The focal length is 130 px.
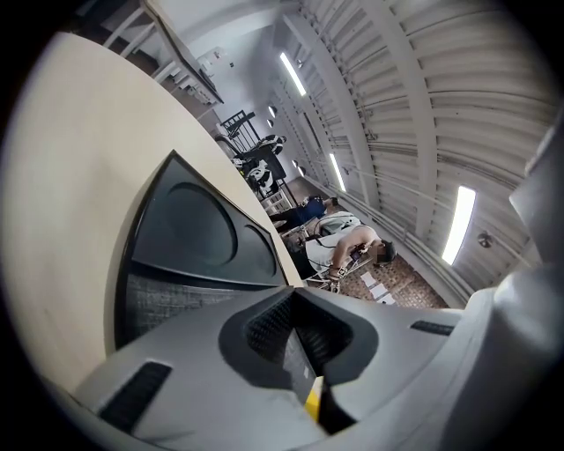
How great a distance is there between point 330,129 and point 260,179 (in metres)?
3.488

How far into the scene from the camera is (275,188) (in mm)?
2510

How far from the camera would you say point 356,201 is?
366.9 cm

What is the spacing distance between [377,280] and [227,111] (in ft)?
22.383

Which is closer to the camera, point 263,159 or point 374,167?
point 263,159

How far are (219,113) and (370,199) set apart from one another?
5.870 metres

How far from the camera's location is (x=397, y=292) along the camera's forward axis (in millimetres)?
1897

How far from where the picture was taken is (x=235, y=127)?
3.841 metres

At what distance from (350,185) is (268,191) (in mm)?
2812

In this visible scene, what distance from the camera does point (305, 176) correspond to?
4.760 m

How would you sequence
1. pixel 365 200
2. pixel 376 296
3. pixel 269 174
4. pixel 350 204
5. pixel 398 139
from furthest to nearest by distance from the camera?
pixel 350 204 → pixel 365 200 → pixel 376 296 → pixel 398 139 → pixel 269 174

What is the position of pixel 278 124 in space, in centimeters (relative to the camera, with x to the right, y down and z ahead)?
(-48.7, -347.4, 424.8)

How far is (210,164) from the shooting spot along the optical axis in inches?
12.93

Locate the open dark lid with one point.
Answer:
[195, 233]

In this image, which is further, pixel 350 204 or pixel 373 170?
pixel 350 204

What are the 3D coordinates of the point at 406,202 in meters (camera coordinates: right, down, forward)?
(2.356, -0.346, 2.193)

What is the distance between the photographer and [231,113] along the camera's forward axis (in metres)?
3.865

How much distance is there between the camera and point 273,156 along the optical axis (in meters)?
1.346
